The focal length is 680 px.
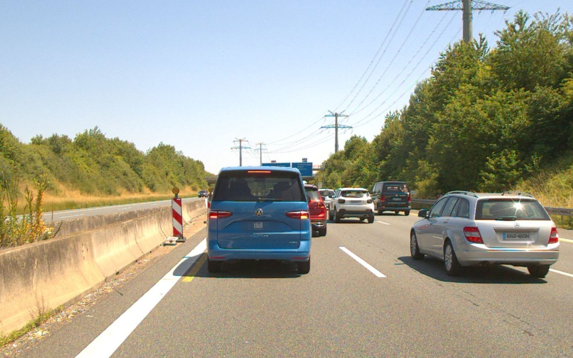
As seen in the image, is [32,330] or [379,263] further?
[379,263]

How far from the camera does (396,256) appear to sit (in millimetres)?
15122

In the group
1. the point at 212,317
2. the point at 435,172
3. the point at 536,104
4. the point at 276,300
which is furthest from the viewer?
the point at 435,172

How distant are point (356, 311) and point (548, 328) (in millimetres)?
2213

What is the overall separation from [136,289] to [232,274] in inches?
93.7

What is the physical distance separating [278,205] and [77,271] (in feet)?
12.0

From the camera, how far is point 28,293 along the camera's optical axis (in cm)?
742

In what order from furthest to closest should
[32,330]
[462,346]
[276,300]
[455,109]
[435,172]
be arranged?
1. [435,172]
2. [455,109]
3. [276,300]
4. [32,330]
5. [462,346]

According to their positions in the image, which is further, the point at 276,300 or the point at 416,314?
the point at 276,300

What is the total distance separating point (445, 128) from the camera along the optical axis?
182 feet

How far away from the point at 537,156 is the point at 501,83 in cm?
1112

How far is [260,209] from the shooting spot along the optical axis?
11.6 meters

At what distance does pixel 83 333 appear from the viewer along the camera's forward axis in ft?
22.8

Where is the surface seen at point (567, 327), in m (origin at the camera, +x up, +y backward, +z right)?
(-1.56, -7.48, 3.10)

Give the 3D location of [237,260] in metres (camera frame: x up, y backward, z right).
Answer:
(-1.42, -12.31, -0.89)

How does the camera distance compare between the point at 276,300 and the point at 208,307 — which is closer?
the point at 208,307

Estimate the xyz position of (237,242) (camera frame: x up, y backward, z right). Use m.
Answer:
(-1.04, -11.61, -0.85)

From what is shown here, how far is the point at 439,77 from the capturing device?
70149 mm

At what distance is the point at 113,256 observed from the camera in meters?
12.0

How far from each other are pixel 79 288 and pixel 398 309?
4.30 meters

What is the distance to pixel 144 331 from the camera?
7.15 metres

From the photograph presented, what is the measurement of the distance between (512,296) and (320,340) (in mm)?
4213

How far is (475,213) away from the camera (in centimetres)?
1139
